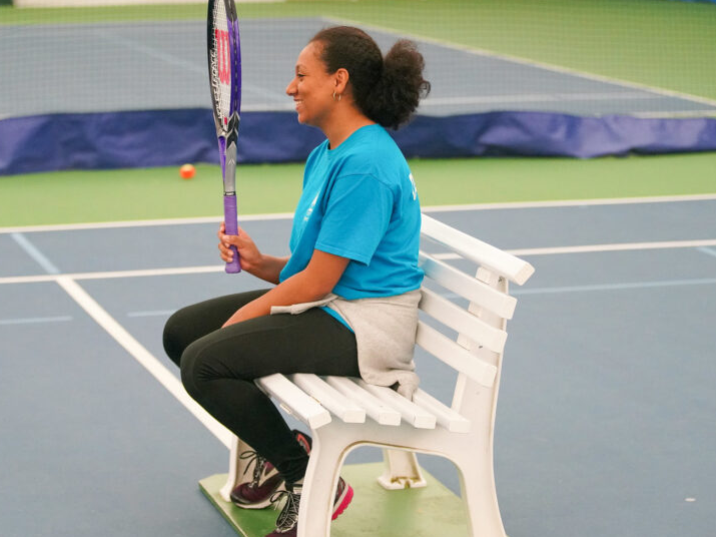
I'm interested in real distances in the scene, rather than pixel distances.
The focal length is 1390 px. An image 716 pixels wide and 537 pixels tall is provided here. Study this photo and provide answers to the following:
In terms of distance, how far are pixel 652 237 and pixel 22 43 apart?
1134cm

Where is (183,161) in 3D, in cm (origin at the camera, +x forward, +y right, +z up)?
(1024, -129, 79)

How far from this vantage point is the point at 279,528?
406 centimetres

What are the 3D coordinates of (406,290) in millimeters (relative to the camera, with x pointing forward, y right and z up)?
(4099, 142, -64)

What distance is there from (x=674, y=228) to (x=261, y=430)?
16.4 ft

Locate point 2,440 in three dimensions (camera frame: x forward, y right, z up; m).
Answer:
(4.99, -1.29, -0.62)

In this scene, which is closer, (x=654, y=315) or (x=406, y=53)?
(x=406, y=53)

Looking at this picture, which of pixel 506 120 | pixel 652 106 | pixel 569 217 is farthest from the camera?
pixel 652 106

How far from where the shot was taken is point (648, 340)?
6.21 metres

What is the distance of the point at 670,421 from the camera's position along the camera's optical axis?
524 centimetres

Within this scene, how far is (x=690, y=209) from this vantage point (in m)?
8.89

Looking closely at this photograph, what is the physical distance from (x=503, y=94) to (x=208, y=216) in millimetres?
5733

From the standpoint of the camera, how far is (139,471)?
15.6ft

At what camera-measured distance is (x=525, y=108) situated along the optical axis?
1276 centimetres

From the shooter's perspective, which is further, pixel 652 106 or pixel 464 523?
pixel 652 106

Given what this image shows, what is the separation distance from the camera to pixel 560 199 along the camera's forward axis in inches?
363

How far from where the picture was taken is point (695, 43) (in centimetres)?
1762

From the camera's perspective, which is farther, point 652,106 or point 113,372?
point 652,106

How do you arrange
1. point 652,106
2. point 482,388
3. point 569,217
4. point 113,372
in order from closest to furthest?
point 482,388
point 113,372
point 569,217
point 652,106

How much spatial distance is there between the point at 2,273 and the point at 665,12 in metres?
16.2

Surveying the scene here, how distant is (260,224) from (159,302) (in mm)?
1782

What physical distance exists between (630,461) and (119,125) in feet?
20.3

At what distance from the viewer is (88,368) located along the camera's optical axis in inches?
228
